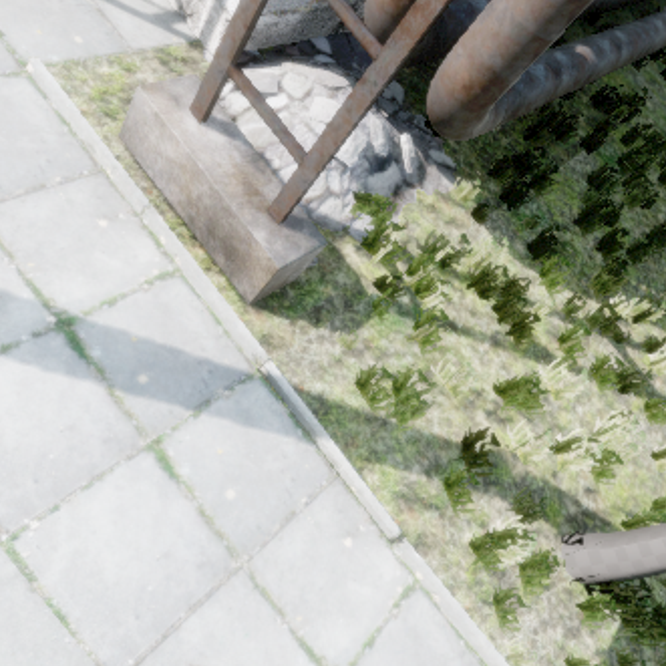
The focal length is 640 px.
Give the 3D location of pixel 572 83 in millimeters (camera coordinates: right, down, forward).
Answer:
(2924, -3034, 7621)

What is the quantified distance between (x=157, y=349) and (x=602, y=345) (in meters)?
5.26

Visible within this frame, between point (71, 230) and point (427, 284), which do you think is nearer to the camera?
point (71, 230)

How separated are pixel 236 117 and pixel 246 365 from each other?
2.49 metres

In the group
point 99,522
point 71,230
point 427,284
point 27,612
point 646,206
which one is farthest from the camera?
point 646,206

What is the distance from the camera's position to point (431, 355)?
6.02m

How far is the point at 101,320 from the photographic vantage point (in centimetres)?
459

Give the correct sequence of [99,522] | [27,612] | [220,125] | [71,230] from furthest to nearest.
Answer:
[220,125]
[71,230]
[99,522]
[27,612]

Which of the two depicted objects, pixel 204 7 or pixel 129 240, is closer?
pixel 129 240

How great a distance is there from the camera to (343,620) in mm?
4466

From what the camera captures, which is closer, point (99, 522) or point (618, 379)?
point (99, 522)

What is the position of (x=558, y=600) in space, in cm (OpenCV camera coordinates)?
(195, 229, 546)

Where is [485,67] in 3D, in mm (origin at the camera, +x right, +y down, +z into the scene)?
(1242, -2139, 5086)

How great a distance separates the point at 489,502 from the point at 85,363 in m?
3.48

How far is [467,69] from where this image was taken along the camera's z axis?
17.0 ft

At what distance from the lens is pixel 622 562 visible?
17.2 ft

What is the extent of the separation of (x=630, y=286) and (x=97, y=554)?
7.29 meters

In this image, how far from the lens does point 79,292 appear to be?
15.1 ft

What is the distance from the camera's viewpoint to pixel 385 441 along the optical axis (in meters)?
5.31

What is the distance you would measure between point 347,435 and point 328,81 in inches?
135

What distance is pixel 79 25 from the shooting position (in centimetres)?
570

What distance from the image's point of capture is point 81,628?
372 cm

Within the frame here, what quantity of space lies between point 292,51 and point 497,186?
9.52ft
